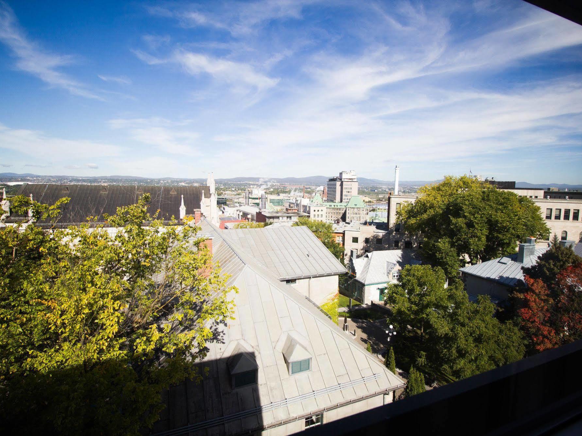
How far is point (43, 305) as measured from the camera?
7.32 m

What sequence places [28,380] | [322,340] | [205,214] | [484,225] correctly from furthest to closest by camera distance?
[205,214], [484,225], [322,340], [28,380]

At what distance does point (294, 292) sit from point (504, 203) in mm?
27374

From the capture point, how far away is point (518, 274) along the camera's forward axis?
2347 cm

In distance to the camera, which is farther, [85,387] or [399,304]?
[399,304]

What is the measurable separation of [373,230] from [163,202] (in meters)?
32.4

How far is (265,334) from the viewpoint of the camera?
1115 cm

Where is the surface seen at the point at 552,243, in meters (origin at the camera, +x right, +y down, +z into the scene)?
(16.46, 1.60, 20.66)

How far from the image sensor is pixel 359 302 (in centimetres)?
3567

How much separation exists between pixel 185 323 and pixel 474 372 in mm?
12476

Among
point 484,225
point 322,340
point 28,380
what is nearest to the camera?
point 28,380

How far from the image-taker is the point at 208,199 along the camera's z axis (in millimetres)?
48652

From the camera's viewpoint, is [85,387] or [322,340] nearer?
[85,387]

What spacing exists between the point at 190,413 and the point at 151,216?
18.0 feet

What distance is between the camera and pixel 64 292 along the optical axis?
7.23 metres

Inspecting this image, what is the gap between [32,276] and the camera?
298 inches

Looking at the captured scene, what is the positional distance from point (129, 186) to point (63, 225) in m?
12.7

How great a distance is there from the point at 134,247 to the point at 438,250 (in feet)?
95.5

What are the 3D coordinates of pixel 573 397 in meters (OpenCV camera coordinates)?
(1.40, 0.89, 1.62)

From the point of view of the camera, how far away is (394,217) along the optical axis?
59.0m

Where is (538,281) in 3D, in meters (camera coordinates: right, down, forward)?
(12.19, 3.11, 16.18)

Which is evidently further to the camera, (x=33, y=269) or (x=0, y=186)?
(x=0, y=186)

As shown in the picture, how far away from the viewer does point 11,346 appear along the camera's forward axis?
254 inches
